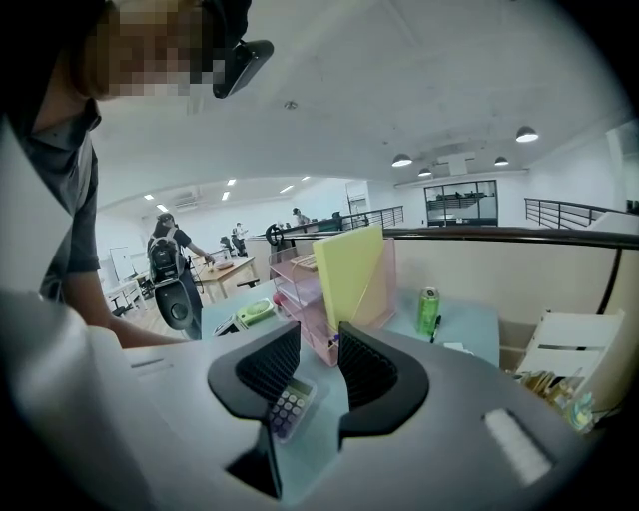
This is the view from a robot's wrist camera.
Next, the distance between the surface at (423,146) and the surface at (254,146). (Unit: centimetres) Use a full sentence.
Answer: The surface at (254,146) lies at a distance from the surface at (423,146) of about 538.2 cm.
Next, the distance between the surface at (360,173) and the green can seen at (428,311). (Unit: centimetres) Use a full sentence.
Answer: The green can seen at (428,311) lies at a distance from the surface at (360,173) of about 485.0 cm.
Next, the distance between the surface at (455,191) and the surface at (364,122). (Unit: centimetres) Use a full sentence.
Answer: The surface at (364,122) lies at a distance from the surface at (455,191) of about 503.1 cm.
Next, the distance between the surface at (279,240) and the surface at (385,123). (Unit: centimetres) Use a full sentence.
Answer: The surface at (385,123) lies at a distance from the surface at (279,240) of about 418.7 cm.
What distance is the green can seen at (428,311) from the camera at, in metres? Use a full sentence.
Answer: The camera sees the green can seen at (428,311) at a depth of 0.345 m.
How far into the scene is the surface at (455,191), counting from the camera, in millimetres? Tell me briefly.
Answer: The surface at (455,191) is at a depth of 4862 mm.
